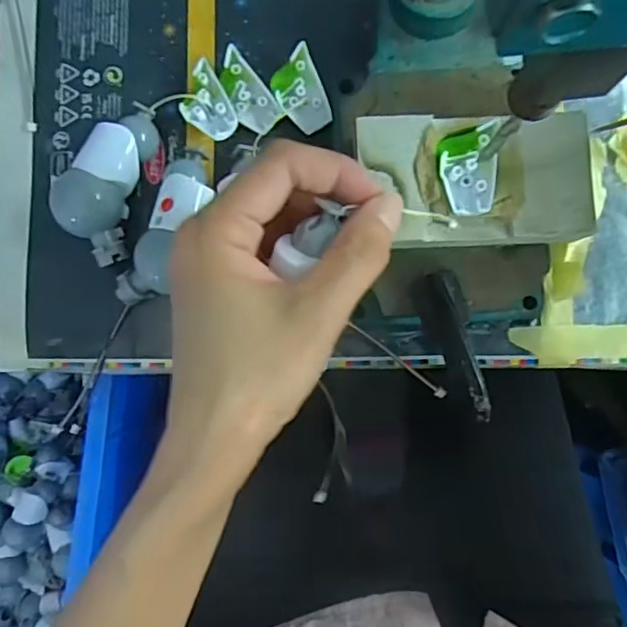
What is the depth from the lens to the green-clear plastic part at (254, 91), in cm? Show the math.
Edge pixels: (225, 50), (279, 120)
Real size parallel to the image plane ≈ 4.9 cm
Size in the image = √((279 − 225)² + (120 − 50)²) = 88 px
Focal length ≈ 560 px
Depth = focal length × real size / size in the image = 560 × 4.9 / 88 = 31.2 cm
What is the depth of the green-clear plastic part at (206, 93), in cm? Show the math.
Edge pixels: (194, 66), (232, 135)
Real size parallel to the image plane ≈ 4.3 cm
Size in the image = √((232 − 194)² + (135 − 66)²) = 79 px
Depth = focal length × real size / size in the image = 560 × 4.3 / 79 = 30.5 cm
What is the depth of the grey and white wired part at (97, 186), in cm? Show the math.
Edge pixels: (144, 106), (98, 265)
Real size parallel to the image plane ≈ 9.2 cm
Size in the image = √((144 − 98)² + (265 − 106)²) = 166 px
Depth = focal length × real size / size in the image = 560 × 9.2 / 166 = 31.0 cm
